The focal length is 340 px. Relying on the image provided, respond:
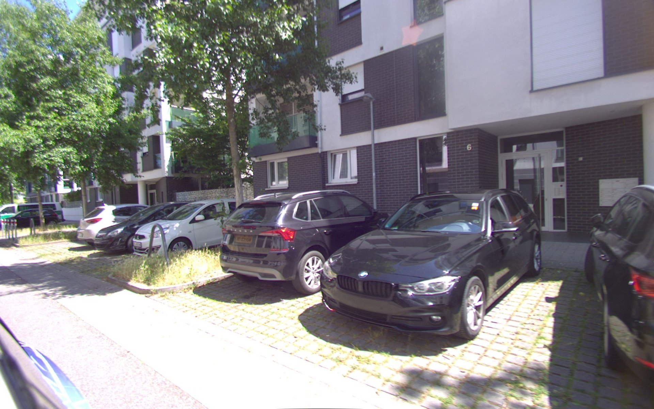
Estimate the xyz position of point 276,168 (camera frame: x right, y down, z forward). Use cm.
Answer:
(-202, -150, 1513)

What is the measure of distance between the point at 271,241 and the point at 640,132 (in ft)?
31.3

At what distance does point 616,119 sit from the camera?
877 cm

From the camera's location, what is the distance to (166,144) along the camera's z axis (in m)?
22.0

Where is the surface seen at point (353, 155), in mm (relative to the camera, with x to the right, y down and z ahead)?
(1150, -1716, 12605)

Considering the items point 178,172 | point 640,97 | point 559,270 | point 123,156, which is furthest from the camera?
point 178,172

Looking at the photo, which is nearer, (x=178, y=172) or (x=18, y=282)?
(x=18, y=282)

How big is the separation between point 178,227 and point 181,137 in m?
12.4

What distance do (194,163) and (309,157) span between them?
8.69m

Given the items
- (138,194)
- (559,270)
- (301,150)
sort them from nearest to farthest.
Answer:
(559,270), (301,150), (138,194)

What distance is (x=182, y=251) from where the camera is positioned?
8.71 meters

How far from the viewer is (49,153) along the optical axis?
14.1 m

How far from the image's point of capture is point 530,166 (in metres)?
14.3

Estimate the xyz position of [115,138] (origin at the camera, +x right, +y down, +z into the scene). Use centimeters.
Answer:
(-980, -299, 1616)

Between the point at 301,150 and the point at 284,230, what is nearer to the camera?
the point at 284,230

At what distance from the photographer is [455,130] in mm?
9627

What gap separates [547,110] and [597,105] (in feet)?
2.99

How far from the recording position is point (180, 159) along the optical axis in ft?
68.7

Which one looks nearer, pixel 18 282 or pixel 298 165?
pixel 18 282

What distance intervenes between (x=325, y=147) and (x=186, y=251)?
6.43m

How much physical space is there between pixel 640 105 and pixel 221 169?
18.0 meters

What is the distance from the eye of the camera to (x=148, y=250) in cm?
830

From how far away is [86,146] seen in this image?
48.4ft
